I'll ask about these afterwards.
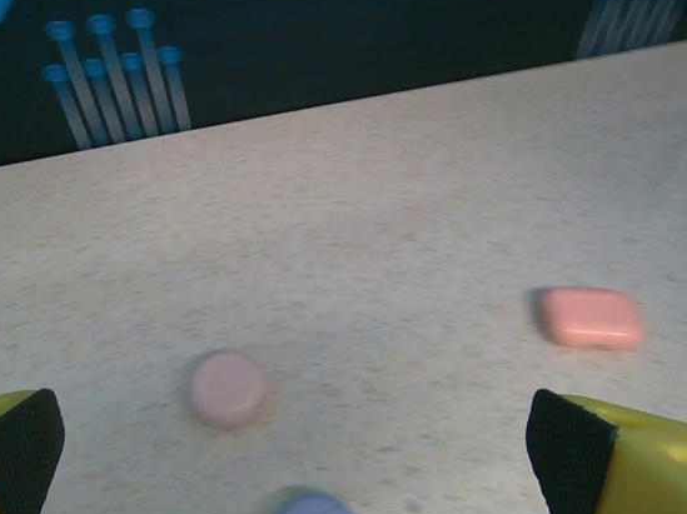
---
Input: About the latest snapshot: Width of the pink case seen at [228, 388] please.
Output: Just about 0.048 m.
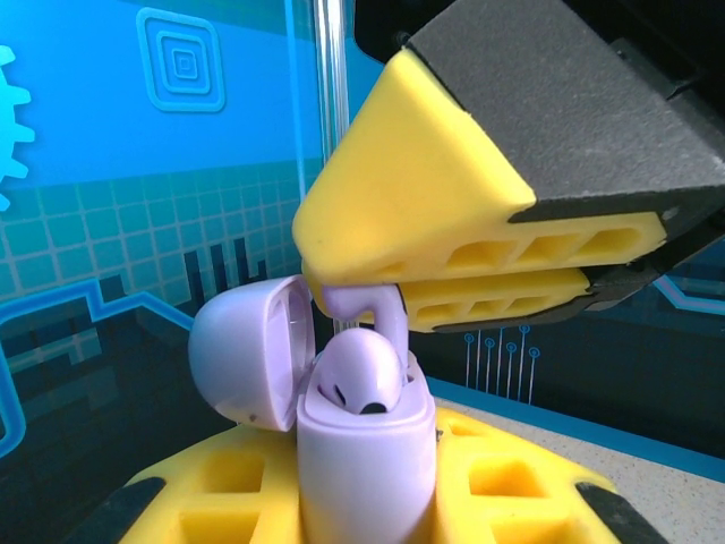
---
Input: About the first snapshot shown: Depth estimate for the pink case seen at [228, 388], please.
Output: 0.300 m, roughly.
